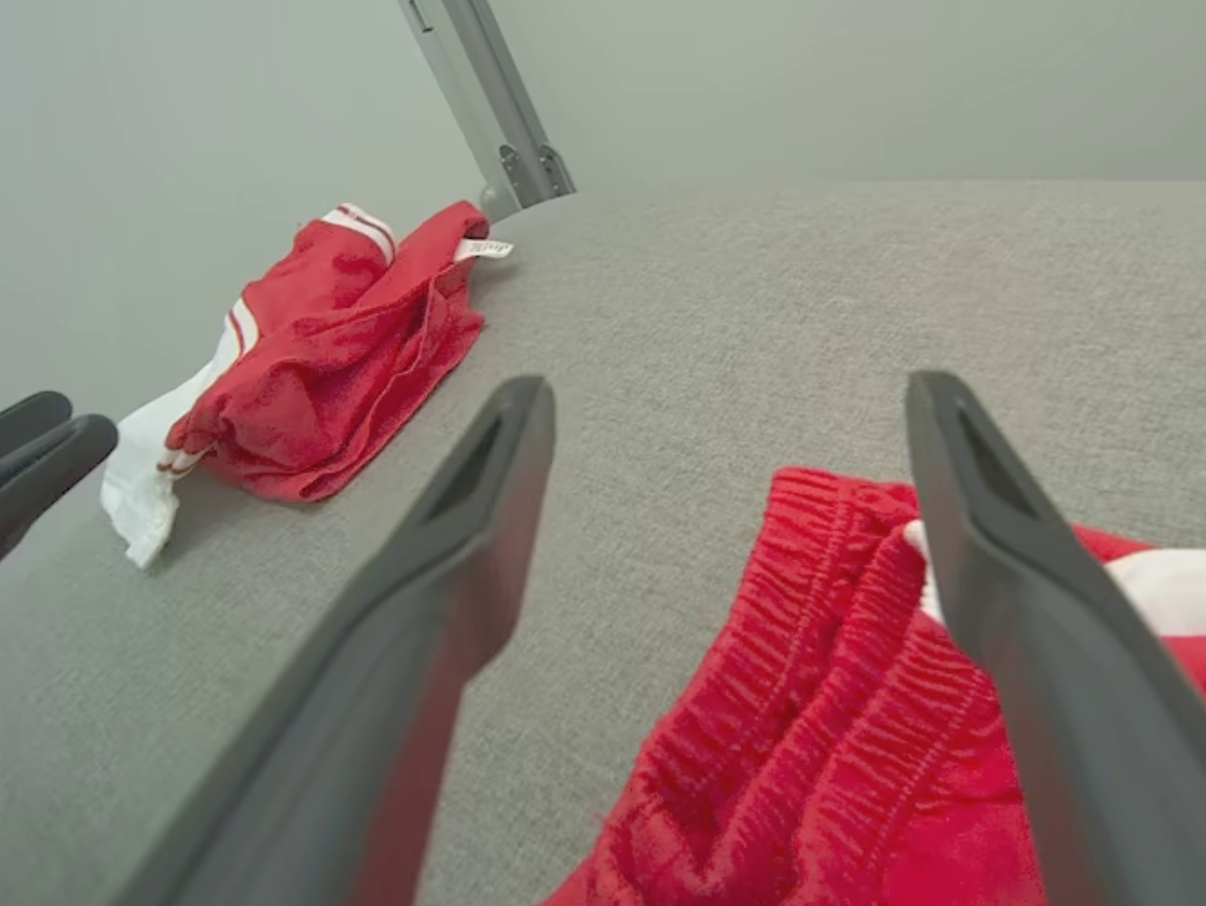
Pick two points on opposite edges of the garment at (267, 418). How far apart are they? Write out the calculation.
Physical size ≈ 25.7 cm
Edges: (137, 562), (462, 204)
Size in pixels = √((462 - 137)² + (562 - 204)²) = 484 px
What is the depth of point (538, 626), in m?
0.273
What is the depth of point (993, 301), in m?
0.331
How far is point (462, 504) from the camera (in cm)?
8.7
